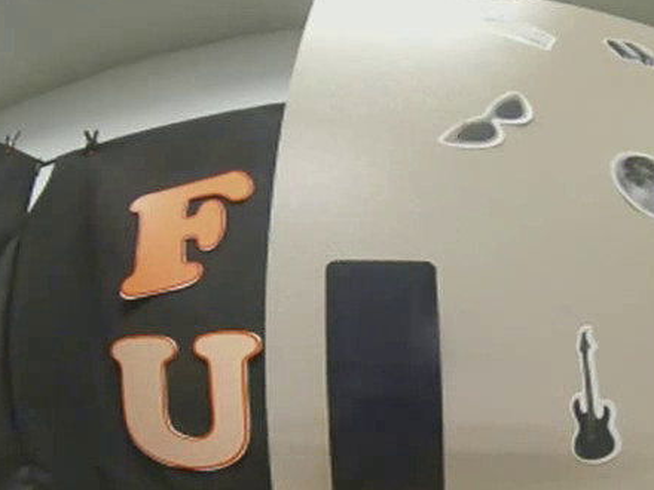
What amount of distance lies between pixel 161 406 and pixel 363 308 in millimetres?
687

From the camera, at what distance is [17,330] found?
797 millimetres

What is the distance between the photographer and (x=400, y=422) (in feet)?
0.41

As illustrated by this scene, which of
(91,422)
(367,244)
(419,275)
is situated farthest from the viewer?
(91,422)

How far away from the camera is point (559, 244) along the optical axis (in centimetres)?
20.2

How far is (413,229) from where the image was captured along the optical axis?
207 millimetres

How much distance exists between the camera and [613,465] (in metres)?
0.16

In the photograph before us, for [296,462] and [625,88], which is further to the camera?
[625,88]

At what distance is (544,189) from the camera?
0.21m

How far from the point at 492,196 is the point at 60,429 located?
85.7cm

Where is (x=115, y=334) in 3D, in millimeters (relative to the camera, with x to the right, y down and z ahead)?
(-377, 157, 767)

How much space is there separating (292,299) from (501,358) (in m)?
0.09

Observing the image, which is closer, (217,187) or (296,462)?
(296,462)

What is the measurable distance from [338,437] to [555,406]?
0.10m

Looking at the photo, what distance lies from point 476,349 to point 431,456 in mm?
71

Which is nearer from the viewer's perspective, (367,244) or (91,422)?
(367,244)

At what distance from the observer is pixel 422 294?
0.464 ft

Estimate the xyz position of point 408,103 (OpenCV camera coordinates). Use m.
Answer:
(0.039, -0.087, 0.240)

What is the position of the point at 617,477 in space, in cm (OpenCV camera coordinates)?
(12.7, 10.8, 15.4)

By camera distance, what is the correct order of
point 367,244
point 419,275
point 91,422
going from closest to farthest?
point 419,275
point 367,244
point 91,422

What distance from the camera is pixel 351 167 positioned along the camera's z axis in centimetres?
22.2

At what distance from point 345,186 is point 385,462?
0.14m

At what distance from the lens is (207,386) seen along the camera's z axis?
70.7cm
